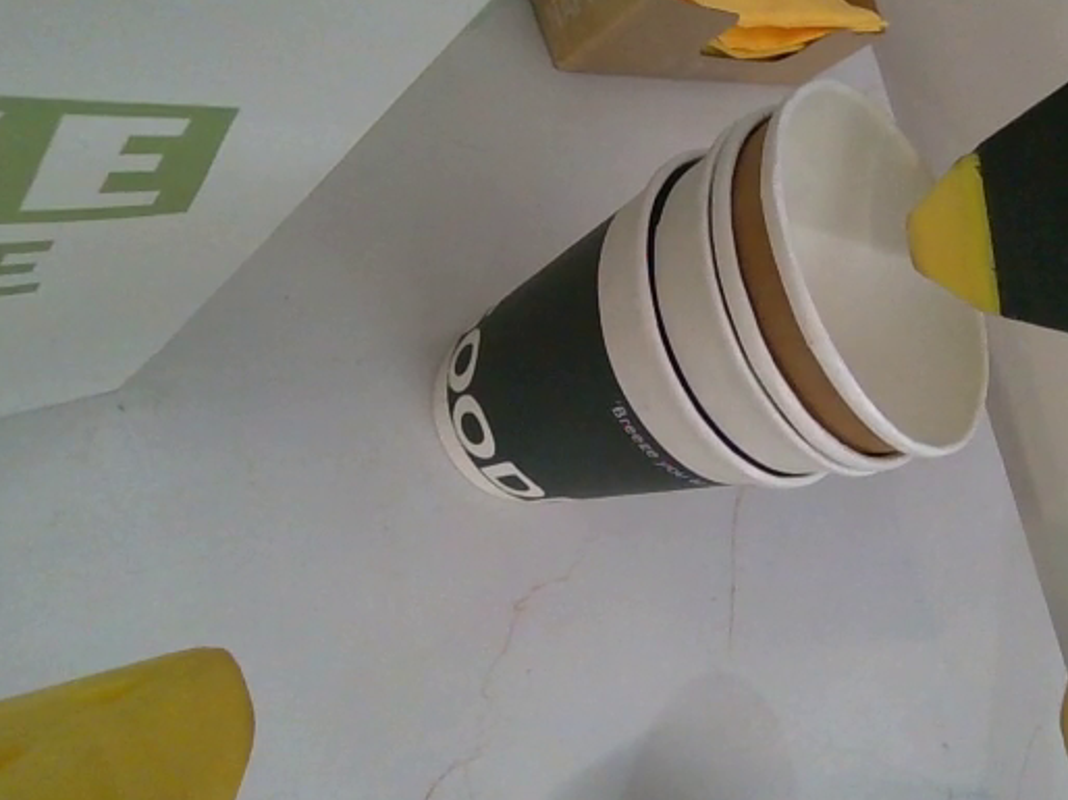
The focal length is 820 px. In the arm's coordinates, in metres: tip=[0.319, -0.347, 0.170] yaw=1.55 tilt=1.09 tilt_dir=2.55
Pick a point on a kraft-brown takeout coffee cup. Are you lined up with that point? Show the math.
Kraft-brown takeout coffee cup: at (788, 304)
Spot straight below the gripper: (202, 710)
Error right in the image ≈ 0.044 m
Error up in the image ≈ 0.069 m
Image right, in the arm's axes = (cos(yaw), sin(yaw)) = (cos(1.55), sin(1.55)) = (0.021, 1.000)
Image up, in the arm's axes = (-sin(yaw), cos(yaw)) = (-1.000, 0.021)
Move = error right × image right + error up × image up = 0.044 × (0.021, 1.000) + 0.069 × (-1.000, 0.021) = (-0.068, 0.045) m
Goal = tip + move = (0.319, -0.347) + (-0.068, 0.045) = (0.251, -0.302) m
Length of the move = √((-0.068)² + 0.045²) = 0.082 m
Lined up (within 0.02 m)? 0.082 ≥ 0.02, so no
